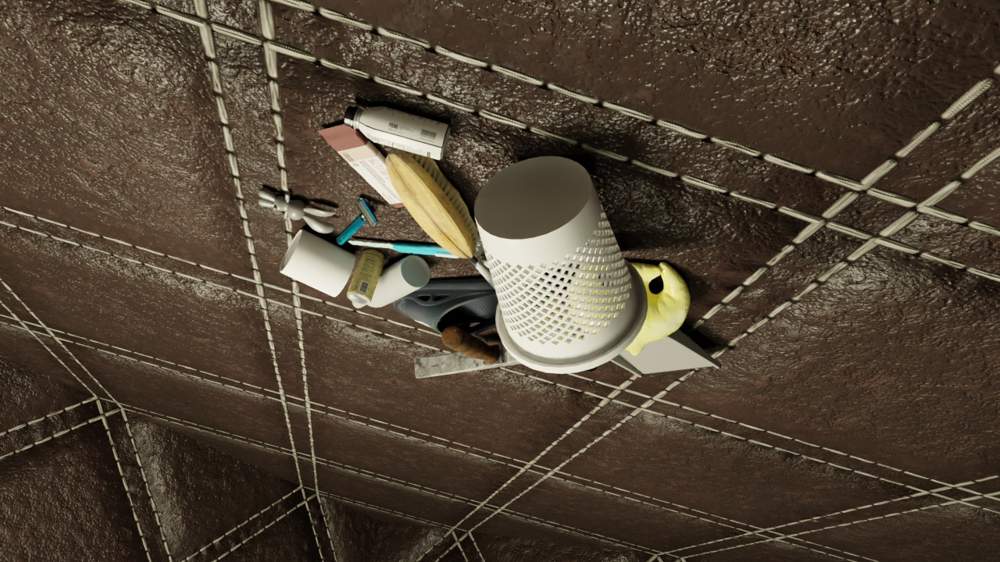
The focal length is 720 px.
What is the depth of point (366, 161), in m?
0.895
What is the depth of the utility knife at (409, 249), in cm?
106.1
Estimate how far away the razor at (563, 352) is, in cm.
120.3
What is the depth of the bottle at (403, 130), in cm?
80.3
